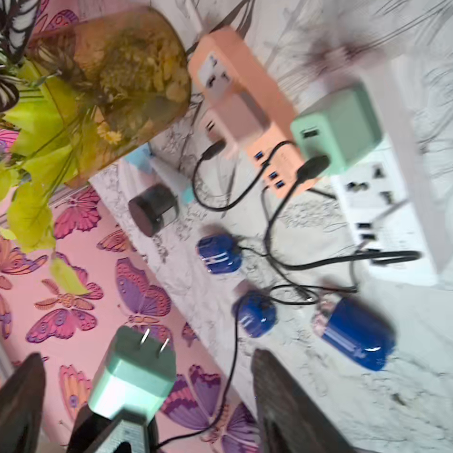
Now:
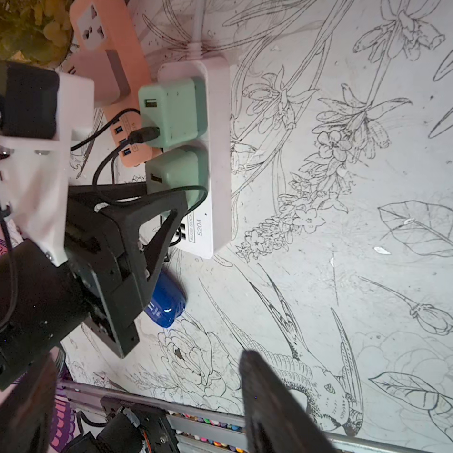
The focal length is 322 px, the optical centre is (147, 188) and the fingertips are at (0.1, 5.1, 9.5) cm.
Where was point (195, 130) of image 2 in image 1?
[370, 143]
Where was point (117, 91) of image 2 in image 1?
[257, 125]
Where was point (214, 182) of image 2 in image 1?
[411, 194]
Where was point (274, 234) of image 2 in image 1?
out of view
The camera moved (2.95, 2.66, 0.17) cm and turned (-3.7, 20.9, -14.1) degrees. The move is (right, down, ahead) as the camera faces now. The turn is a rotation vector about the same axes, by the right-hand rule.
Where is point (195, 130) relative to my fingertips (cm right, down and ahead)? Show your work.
Match in image 1: (370, 143)
Lens distortion: small
Without the rotation = (370, 143) rotated by (3.7, -20.9, 14.1) degrees = (233, 165)
Shift in x = 233 - 195 = 38 px
Pixels from centre = 233 - 147 = 86 px
Depth = (focal length * move right - pixels from centre * move ahead) / shift = (322 * 2.95 - 86 * 0.17) / 38 = (949.9 - 14.62) / 38 = 935.28 / 38 = 24.6 cm
Right of the camera: about 3.7 cm
Down from the camera: about -4.1 cm
Offset = (right, down, depth) - fingertips = (3.7, -4.1, 24.6) - (0.1, 5.1, 9.5) = (3.6, -9.2, 15.1) cm
If I closed now, would that point be between the fingertips? no
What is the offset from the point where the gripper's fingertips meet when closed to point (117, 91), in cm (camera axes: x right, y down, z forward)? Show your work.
Match in image 1: (257, 125)
Lens distortion: small
Without the rotation = (257, 125) rotated by (3.7, -20.9, 14.1) degrees = (151, 121)
Shift in x = 151 - 117 = 34 px
Pixels from centre = 151 - 147 = 4 px
Depth = (focal length * move right - pixels from centre * move ahead) / shift = (322 * 2.95 - 4 * 0.17) / 34 = (949.9 - 0.68) / 34 = 949.22 / 34 = 27.9 cm
Right of the camera: about -2.5 cm
Down from the camera: about -7.9 cm
Offset = (right, down, depth) - fingertips = (-2.5, -7.9, 27.9) - (0.1, 5.1, 9.5) = (-2.6, -13.0, 18.4) cm
If I closed now, would that point be between the fingertips? no
